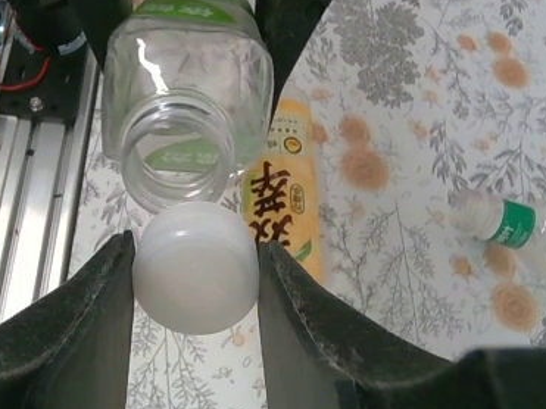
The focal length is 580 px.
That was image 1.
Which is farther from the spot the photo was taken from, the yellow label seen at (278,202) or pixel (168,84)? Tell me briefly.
The yellow label seen at (278,202) is the farther one.

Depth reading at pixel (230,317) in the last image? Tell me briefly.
Roughly 5.7 inches.

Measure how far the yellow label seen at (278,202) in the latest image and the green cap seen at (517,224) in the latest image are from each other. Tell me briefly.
Straight line: 8.0 inches.

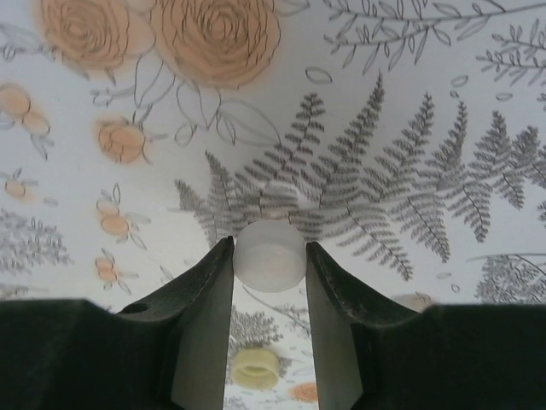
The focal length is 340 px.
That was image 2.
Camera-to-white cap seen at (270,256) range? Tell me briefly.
Depth: 5.4 inches.

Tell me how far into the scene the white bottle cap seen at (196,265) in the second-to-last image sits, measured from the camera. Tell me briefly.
Depth: 5.4 inches.

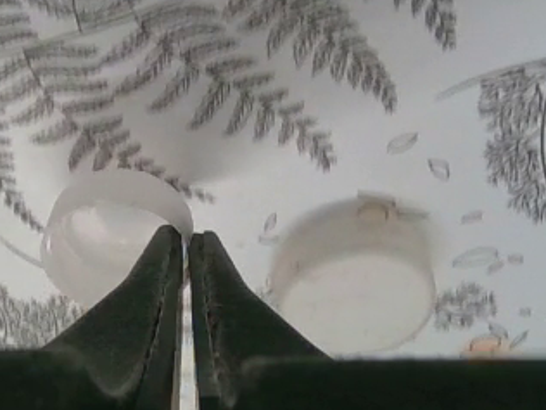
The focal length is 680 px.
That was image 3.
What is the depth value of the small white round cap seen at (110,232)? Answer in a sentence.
The camera is 5.4 inches from the small white round cap seen at (110,232).

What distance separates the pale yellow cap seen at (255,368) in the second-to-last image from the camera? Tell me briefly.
I'd estimate 8.4 inches.

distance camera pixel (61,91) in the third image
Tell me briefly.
Roughly 5.5 inches.

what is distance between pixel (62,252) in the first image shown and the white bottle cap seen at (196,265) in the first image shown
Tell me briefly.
Roughly 13.9 inches.

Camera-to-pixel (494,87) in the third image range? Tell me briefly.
The depth is 5.9 inches.

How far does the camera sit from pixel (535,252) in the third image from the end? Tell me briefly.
Estimated at 20.2 inches.

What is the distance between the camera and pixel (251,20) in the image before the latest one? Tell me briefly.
It's 4.0 inches away.

